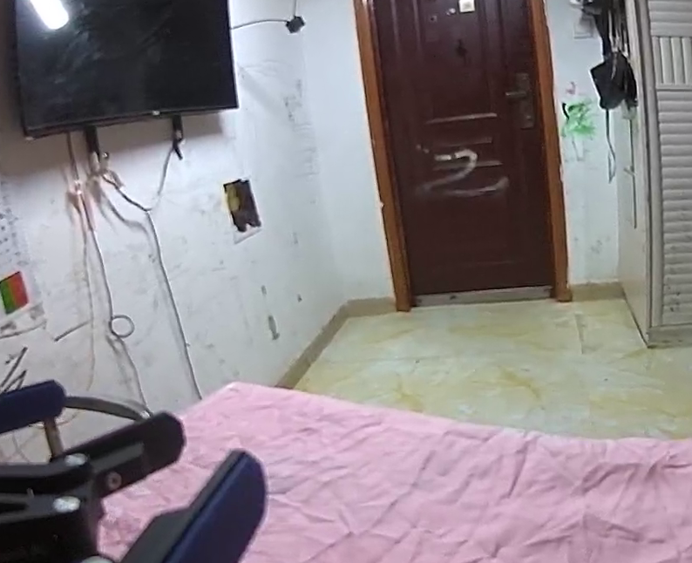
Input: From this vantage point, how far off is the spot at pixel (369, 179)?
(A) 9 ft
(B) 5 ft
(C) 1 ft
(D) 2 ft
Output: A
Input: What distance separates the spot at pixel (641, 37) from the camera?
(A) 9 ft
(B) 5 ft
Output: B
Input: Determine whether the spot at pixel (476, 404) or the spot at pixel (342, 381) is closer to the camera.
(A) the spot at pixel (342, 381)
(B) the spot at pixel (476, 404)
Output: B
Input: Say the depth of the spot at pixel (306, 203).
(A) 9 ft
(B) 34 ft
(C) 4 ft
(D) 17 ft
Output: A
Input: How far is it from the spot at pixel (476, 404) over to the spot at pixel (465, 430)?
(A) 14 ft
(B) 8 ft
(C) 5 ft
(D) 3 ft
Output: C
